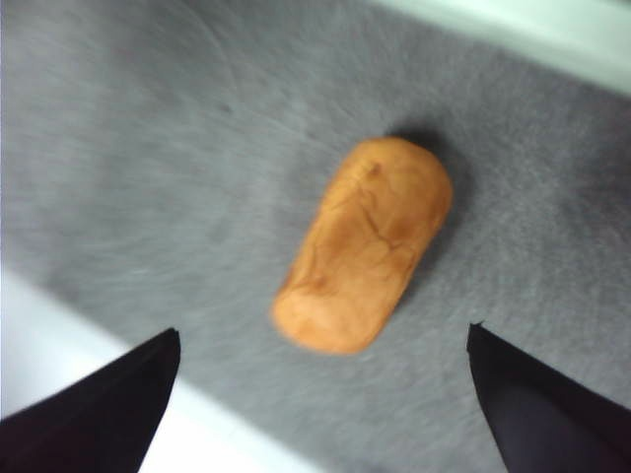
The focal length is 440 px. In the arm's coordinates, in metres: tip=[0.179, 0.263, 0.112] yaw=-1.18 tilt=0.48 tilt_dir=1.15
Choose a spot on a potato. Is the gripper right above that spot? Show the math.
Potato: at (364, 246)
Going straight down, the gripper lands at: (365, 311)
Error right in the image ≈ 0.000 m
Error up in the image ≈ 0.025 m
Image right, in the arm's axes = (cos(yaw), sin(yaw)) = (cos(-1.18), sin(-1.18)) = (0.381, -0.925)
Image up, in the arm's axes = (-sin(yaw), cos(yaw)) = (0.925, 0.381)
Move = error right * image right + error up * image up = 0.000 * (0.381, -0.925) + 0.025 * (0.925, 0.381) = (0.023, 0.010) m
New position = tip + move = (0.179, 0.263) + (0.023, 0.010) = (0.202, 0.273) m
Distance to move = sqrt(0.023^2 + 0.010^2) = 0.025 m
Lined up (within 0.02 m)? 0.025 >= 0.02, so no
